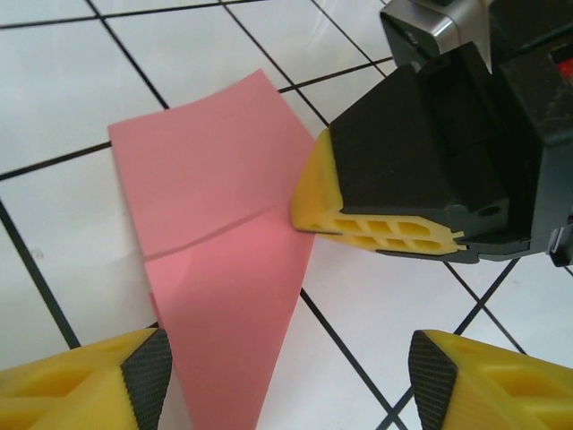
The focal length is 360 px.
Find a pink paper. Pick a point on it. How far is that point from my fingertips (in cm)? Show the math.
Where the fingertips would meet: pixel (290, 346), depth ~ 9.4 cm
Pink paper: pixel (215, 188), depth ~ 20.3 cm
Forward = object depth - fingertip depth = 20.3 - 9.4 = 10.9 cm
Right of the fingertips ~ -4.1 cm
Down from the fingertips ~ -5.0 cm
Distance = sqrt(forward**2 + right**2 + down**2) = sqrt(10.9**2 + (-4.1)**2 + (-5.0)**2) = 12.7 cm
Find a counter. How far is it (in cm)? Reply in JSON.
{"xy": [54, 98], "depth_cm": 19.5}
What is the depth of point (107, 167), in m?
0.19
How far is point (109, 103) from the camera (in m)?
0.21
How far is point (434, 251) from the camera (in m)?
0.13
